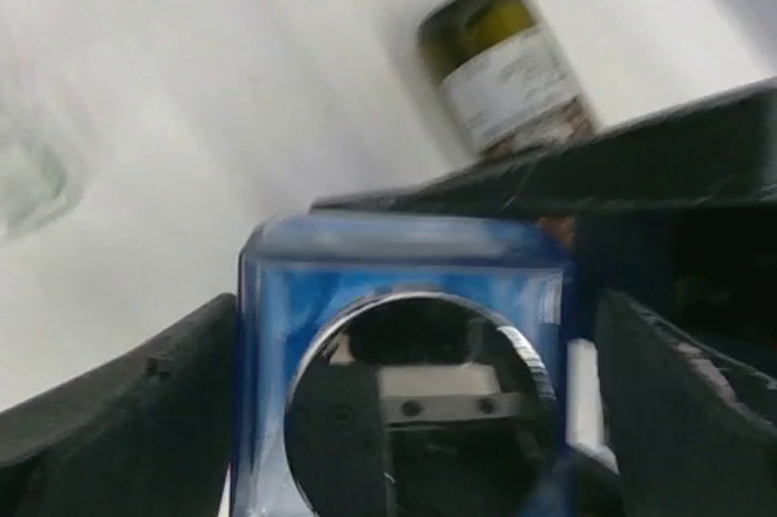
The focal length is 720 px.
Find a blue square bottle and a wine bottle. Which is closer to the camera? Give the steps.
Blue square bottle: pixel (401, 307), depth ≈ 12.5 cm
Wine bottle: pixel (494, 60), depth ≈ 40.0 cm
Compare the depths: 12.5 < 40.0
Closer to the camera: blue square bottle
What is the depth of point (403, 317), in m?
0.125
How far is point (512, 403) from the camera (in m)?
0.125
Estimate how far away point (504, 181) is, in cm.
16.6
